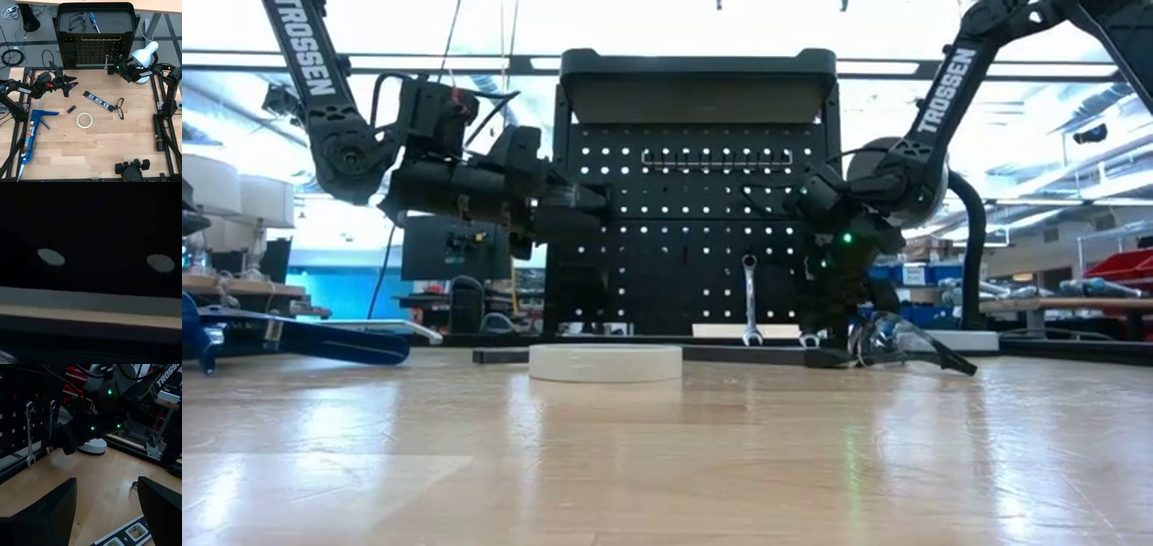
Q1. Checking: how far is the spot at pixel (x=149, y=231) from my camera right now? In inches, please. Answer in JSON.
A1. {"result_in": 3.4}

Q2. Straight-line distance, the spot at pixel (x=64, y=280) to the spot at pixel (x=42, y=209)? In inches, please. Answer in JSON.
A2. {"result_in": 1.1}

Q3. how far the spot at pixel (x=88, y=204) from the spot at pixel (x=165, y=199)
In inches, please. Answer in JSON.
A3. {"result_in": 0.7}

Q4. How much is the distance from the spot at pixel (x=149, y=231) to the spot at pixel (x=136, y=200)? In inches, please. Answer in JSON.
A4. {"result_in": 0.4}

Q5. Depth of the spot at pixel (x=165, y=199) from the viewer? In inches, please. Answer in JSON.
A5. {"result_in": 3.1}

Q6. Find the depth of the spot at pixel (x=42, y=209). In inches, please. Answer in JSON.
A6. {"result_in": 3.7}

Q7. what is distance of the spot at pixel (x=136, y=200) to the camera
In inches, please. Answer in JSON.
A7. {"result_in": 3.2}

